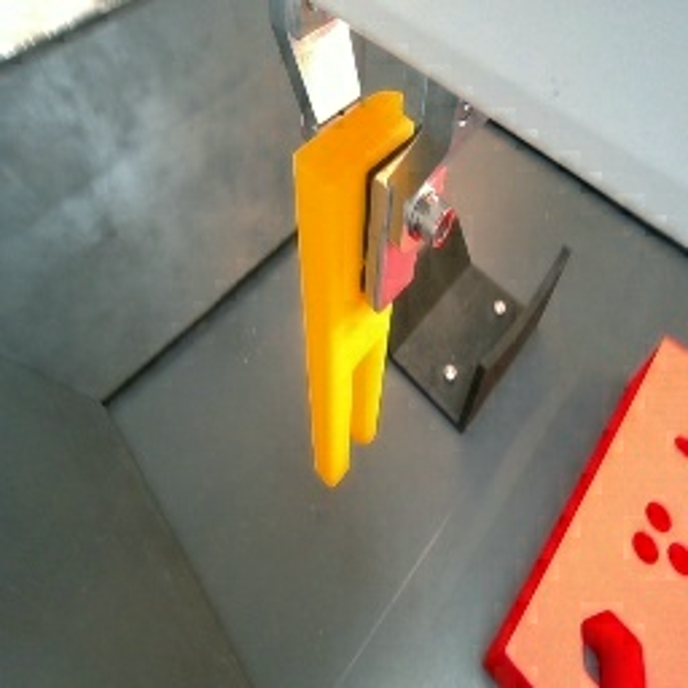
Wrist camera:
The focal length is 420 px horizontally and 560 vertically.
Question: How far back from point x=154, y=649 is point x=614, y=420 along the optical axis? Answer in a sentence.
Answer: Taking point x=154, y=649 as the reference, point x=614, y=420 is farther away by 8.1 centimetres.

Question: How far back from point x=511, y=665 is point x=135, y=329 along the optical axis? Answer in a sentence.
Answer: Taking point x=511, y=665 as the reference, point x=135, y=329 is farther away by 13.4 centimetres.

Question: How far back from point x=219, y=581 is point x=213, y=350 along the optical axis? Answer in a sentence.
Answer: Taking point x=219, y=581 as the reference, point x=213, y=350 is farther away by 8.8 centimetres.

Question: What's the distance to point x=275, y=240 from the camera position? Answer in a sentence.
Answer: Point x=275, y=240 lies at roughly 42.8 centimetres from the camera.

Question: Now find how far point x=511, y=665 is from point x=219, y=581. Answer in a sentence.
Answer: The vector from point x=219, y=581 to point x=511, y=665 has a length of 19.5 centimetres.

